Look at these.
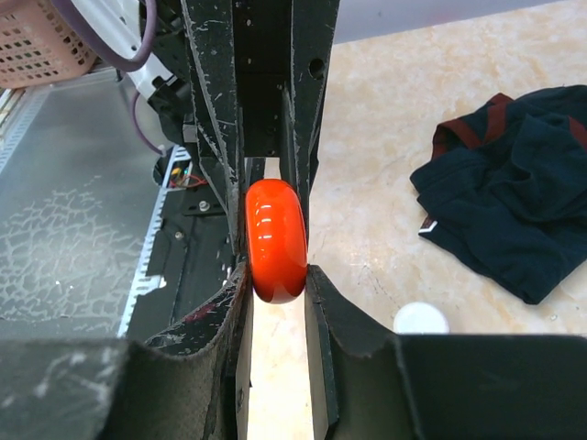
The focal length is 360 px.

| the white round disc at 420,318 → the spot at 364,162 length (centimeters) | 22 |
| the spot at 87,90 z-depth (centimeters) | 72 |
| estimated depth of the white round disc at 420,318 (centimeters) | 33 |
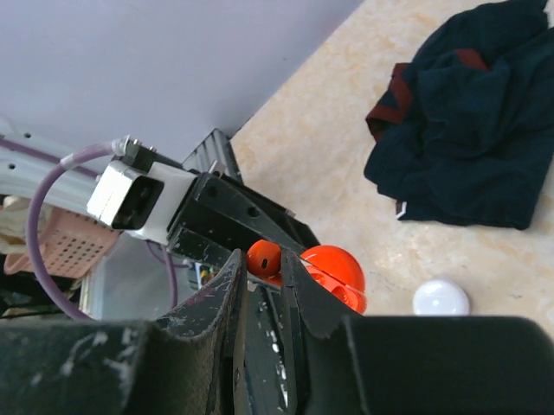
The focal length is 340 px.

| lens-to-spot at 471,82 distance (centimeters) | 33 |
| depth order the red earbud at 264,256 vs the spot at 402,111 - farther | spot at 402,111 |
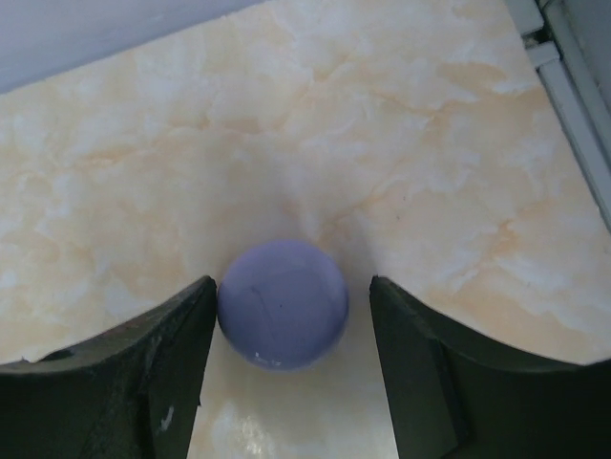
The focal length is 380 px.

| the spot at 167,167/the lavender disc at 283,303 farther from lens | spot at 167,167 |
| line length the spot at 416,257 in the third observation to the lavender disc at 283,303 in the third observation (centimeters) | 6 |
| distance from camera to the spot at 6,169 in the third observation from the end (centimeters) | 64 |
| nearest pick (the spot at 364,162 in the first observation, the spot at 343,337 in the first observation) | spot at 343,337 in the first observation |
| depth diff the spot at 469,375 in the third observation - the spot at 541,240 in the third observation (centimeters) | -9 |
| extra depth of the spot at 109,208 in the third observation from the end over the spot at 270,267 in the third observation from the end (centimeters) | 40 |
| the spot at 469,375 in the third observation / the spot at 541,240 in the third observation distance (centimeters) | 11 |
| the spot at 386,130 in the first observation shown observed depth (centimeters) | 49 |
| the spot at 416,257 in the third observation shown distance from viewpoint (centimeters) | 15 |
